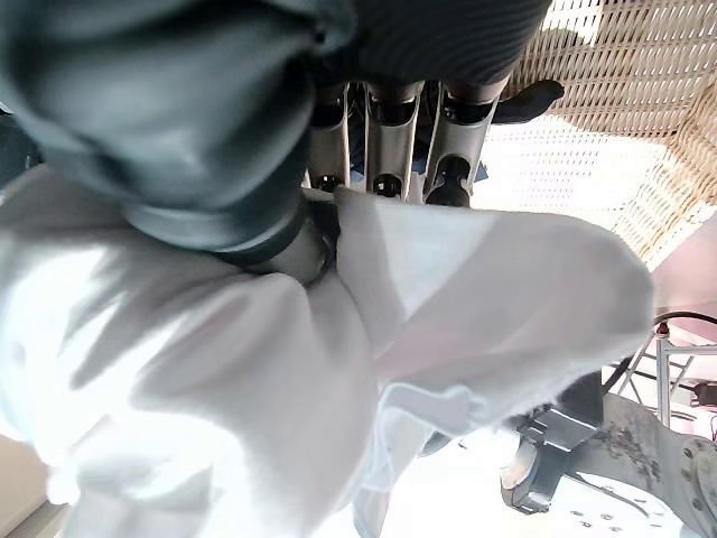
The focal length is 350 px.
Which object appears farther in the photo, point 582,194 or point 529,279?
point 582,194

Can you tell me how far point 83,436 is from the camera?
0.07m

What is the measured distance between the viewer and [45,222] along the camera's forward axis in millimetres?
69

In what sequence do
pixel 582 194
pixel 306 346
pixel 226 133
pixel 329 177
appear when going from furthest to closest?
pixel 582 194, pixel 329 177, pixel 306 346, pixel 226 133

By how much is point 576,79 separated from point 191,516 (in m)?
0.43

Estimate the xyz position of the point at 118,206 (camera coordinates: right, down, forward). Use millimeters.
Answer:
(-42, -15, 67)

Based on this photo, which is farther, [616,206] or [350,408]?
[616,206]

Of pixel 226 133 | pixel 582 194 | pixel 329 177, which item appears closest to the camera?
pixel 226 133

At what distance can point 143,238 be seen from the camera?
0.232 feet

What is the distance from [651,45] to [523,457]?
0.36 m

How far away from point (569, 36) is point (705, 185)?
177 mm

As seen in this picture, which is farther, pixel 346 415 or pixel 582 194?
pixel 582 194

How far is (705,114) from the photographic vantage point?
0.31m

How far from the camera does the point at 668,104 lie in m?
0.33

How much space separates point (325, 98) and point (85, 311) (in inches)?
3.31

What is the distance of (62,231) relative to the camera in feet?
0.22

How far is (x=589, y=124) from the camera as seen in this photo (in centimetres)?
36.2

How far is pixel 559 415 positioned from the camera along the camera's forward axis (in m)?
0.16

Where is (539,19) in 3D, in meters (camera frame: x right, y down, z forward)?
(0.036, -0.048, 0.064)

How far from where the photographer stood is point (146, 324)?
0.07 meters

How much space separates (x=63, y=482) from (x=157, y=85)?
94 mm

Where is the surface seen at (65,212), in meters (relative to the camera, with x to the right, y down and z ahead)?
(-0.053, -0.014, 0.069)
